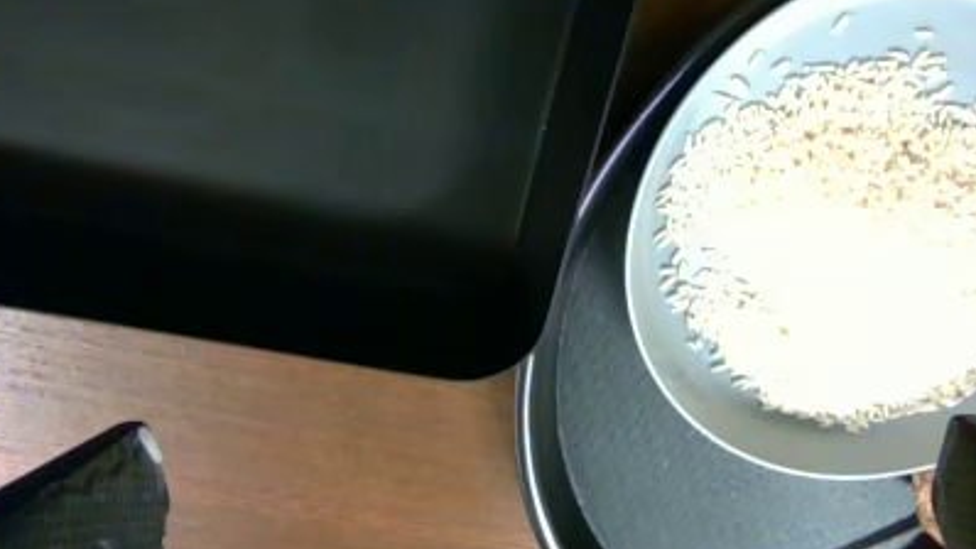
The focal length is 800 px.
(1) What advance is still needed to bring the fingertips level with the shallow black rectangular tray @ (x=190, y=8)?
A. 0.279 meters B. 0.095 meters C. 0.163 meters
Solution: C
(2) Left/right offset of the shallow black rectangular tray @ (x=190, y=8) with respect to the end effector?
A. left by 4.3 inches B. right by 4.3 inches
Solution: A
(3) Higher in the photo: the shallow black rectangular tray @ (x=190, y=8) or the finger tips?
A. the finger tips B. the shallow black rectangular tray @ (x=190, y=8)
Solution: B
